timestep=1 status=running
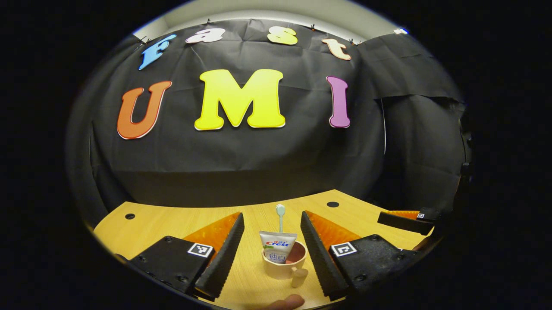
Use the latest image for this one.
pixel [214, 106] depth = 432 mm
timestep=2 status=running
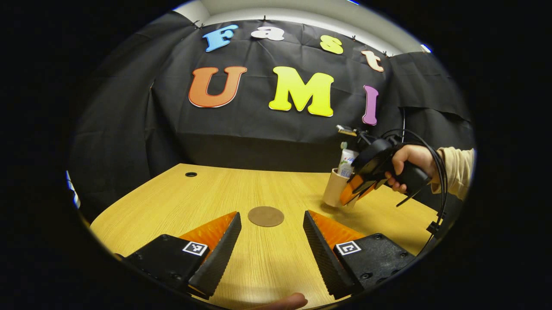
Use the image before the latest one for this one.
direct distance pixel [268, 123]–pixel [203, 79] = 339 mm
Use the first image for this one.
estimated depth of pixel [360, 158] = 689 mm
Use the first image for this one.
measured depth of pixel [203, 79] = 401 mm
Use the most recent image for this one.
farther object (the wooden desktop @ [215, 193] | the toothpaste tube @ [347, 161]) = The wooden desktop
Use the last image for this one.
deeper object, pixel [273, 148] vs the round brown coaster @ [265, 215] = Pixel [273, 148]
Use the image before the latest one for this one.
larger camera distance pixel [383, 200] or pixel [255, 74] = Pixel [383, 200]
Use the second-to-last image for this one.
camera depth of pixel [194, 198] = 441 mm
